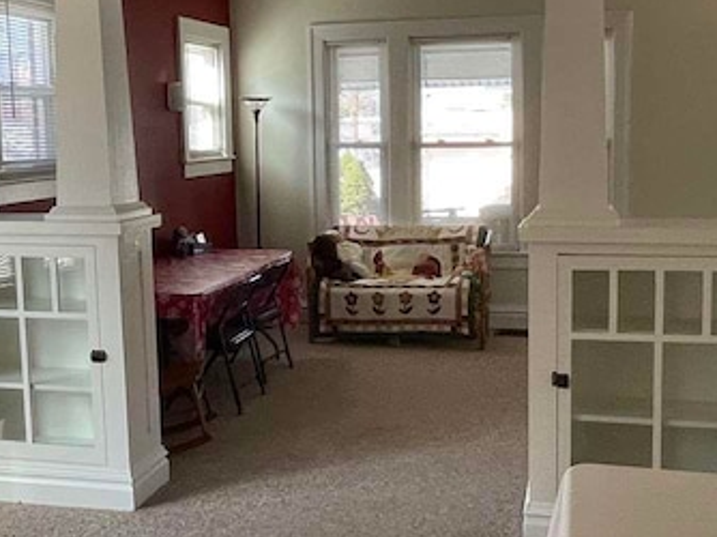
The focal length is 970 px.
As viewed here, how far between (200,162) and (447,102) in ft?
6.03

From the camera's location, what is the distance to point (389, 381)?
562cm

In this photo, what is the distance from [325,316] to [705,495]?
14.8ft

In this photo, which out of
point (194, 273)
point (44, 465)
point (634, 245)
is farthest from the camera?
point (194, 273)

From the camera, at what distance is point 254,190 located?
7.31 metres

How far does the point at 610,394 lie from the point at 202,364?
2.06 metres

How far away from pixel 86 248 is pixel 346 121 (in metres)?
3.84

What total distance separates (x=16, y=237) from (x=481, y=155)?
159 inches

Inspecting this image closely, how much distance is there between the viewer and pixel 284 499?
3.84 m

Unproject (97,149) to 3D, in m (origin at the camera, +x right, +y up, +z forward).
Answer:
(-0.98, 0.45, 3.63)

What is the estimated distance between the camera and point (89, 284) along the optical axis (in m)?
3.67

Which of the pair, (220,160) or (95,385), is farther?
(220,160)

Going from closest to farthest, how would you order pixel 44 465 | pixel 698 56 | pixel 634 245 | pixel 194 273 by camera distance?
1. pixel 634 245
2. pixel 44 465
3. pixel 194 273
4. pixel 698 56

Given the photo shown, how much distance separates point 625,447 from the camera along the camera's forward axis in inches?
133

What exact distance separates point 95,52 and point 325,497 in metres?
1.93

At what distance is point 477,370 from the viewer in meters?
5.82

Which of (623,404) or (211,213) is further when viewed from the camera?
(211,213)

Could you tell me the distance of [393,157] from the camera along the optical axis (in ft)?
23.3

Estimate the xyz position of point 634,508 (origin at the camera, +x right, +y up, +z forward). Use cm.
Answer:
(58, -50, 206)

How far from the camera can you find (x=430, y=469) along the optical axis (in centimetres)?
416

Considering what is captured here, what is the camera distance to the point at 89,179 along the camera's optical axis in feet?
12.0

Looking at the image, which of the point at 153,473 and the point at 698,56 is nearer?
the point at 153,473

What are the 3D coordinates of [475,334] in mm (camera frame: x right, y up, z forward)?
(765, -428, 6384)
